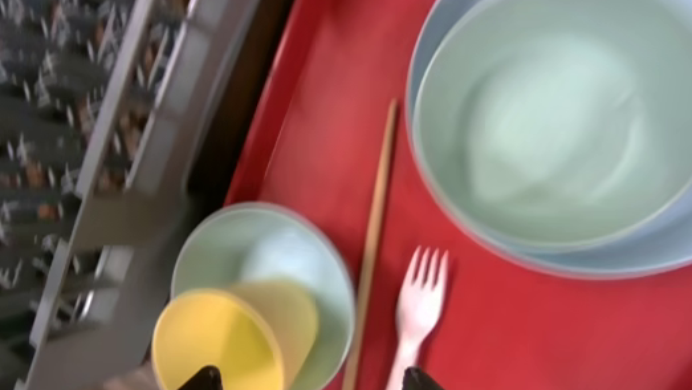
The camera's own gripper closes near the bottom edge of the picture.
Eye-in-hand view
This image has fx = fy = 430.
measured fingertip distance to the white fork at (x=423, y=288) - 17.8 cm
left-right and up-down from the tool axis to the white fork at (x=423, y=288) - 6.7 cm right, then 7.0 cm down
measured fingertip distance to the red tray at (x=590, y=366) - 21.2 cm
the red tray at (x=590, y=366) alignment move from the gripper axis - 15.3 cm right, then 9.6 cm down
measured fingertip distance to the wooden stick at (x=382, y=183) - 18.4 cm
